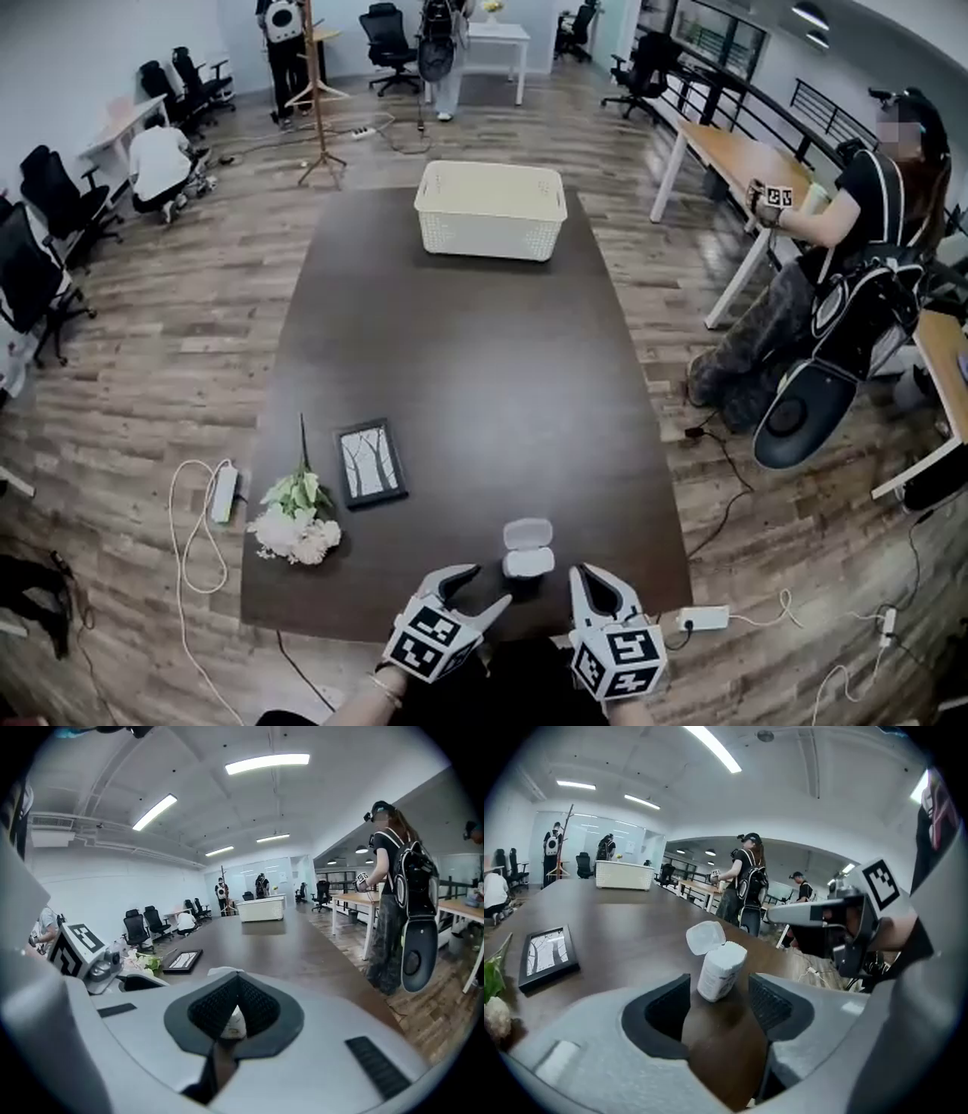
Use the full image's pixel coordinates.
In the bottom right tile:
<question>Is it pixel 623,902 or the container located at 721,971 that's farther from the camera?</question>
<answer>pixel 623,902</answer>
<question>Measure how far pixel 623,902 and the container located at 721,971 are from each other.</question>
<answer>approx. 48.1 cm</answer>
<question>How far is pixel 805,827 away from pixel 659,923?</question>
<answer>approx. 288.0 cm</answer>
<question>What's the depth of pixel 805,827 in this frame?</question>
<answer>approx. 162.7 cm</answer>
